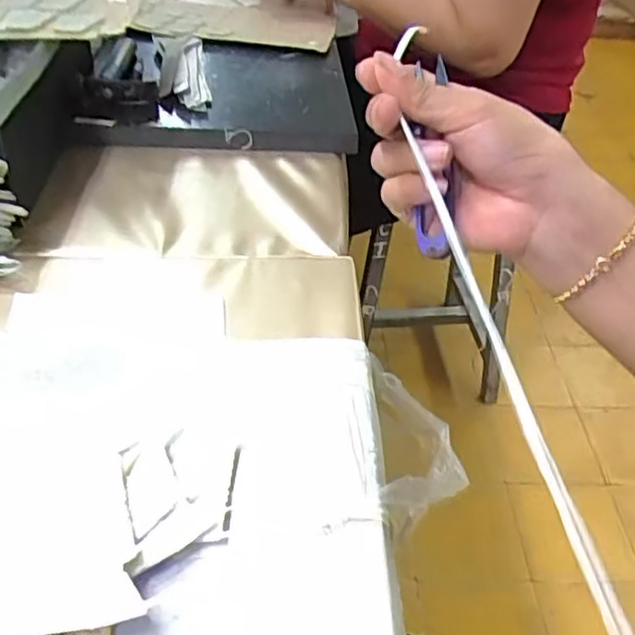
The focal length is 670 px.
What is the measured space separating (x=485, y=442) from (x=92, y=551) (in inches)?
46.54

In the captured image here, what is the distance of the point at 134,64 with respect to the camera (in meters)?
0.767

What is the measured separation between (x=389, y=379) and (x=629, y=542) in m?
0.926

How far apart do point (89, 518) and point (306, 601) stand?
0.388ft

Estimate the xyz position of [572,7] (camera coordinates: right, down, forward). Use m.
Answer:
(0.354, -0.430, 0.929)

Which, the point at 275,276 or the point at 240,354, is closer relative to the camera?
the point at 240,354

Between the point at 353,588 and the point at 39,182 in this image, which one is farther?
the point at 39,182

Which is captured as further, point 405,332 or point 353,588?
point 405,332

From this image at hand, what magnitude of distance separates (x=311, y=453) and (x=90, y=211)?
332 mm

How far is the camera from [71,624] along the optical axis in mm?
298

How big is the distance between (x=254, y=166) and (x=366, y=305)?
0.633m

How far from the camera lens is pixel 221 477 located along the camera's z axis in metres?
0.377

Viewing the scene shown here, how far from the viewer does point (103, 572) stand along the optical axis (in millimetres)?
316

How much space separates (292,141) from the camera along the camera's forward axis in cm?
70.0

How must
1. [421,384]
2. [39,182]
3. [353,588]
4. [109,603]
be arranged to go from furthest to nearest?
[421,384] → [39,182] → [353,588] → [109,603]

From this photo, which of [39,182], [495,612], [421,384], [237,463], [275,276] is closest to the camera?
[237,463]

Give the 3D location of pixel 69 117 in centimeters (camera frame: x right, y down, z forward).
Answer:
(-24.5, -19.8, 66.2)

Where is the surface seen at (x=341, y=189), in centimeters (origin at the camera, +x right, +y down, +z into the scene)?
(2.4, -12.7, 66.7)

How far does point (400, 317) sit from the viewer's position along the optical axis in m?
1.488

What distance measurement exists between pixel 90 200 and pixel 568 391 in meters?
1.160

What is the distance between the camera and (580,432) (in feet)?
4.615

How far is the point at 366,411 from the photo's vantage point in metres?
0.425

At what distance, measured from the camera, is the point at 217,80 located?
76.9 centimetres
